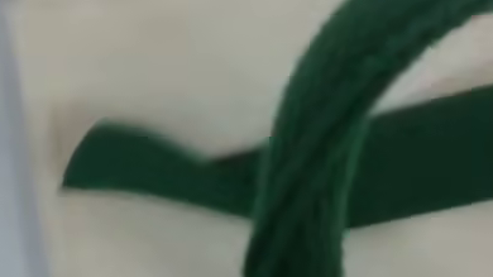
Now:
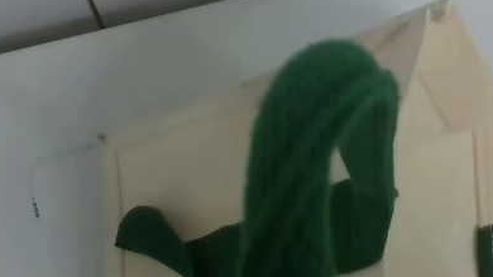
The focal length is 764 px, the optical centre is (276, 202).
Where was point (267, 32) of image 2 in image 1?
out of view
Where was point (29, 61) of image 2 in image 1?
out of view
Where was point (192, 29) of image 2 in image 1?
out of view
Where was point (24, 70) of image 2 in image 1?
out of view
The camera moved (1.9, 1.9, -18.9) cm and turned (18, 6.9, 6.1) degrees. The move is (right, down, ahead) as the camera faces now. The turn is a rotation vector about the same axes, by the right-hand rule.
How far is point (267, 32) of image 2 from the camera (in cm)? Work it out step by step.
Match in image 1: out of view, so can't triangulate
Depth ≈ 54.5 cm
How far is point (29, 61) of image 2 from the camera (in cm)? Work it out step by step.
Match in image 1: out of view, so can't triangulate
Depth ≈ 54.0 cm
